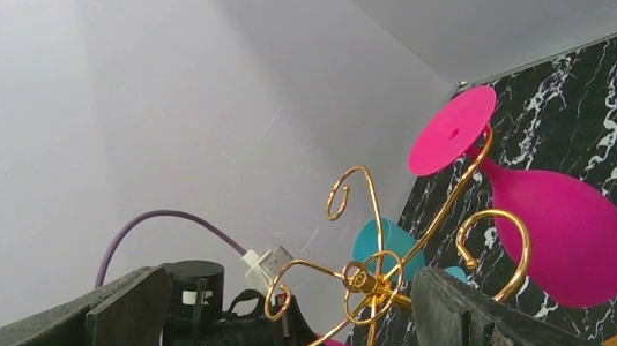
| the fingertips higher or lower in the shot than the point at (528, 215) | lower |
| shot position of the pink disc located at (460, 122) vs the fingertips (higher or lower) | higher |
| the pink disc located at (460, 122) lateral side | right |
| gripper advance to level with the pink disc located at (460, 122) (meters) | 0.16 |
